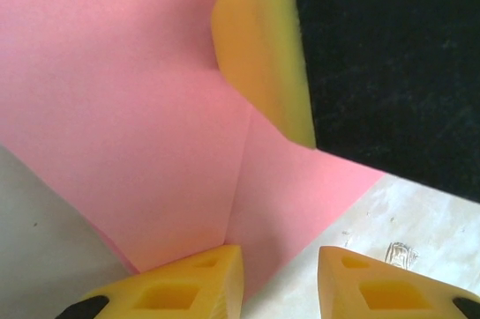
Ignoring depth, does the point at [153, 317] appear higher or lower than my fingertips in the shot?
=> Lower.
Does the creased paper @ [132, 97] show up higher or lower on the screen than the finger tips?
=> Higher.
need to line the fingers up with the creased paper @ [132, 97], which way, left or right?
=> Left.
